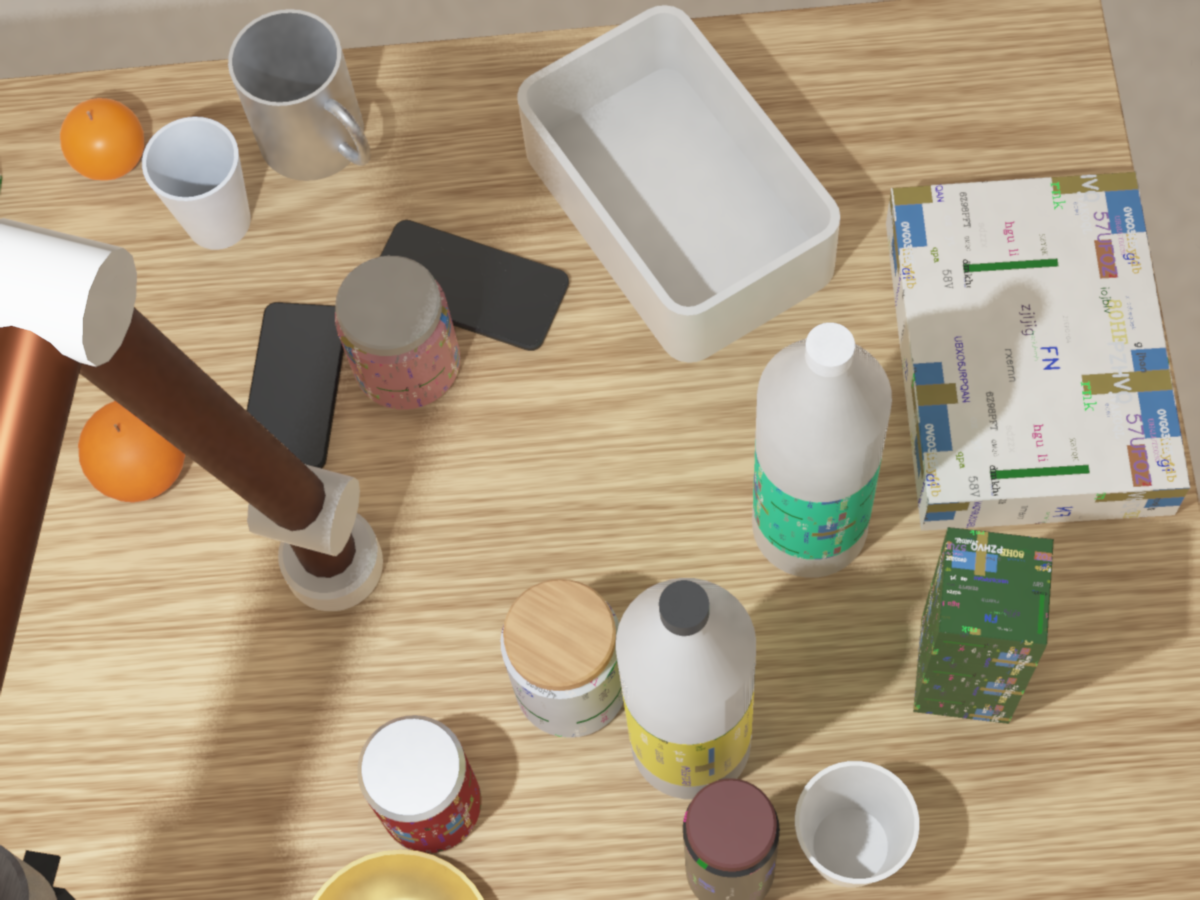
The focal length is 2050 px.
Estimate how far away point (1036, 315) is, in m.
1.553
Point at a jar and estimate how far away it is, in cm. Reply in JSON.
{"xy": [563, 657], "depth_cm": 139.4}
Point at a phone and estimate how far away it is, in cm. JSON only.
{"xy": [485, 284], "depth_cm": 164.4}
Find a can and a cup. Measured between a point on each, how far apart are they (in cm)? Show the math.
Can: pixel (419, 783), depth ≈ 138.4 cm
Cup: pixel (856, 823), depth ≈ 146.4 cm
Offset in the image plane ≈ 30.8 cm
Depth offset = 146.4 - 138.4 = 8.0 cm
Distance = √(offset in the image plane² + depth offset²) = √(30.8² + 8.0²) = 31.8 cm
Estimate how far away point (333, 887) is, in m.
1.441
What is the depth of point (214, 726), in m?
1.522
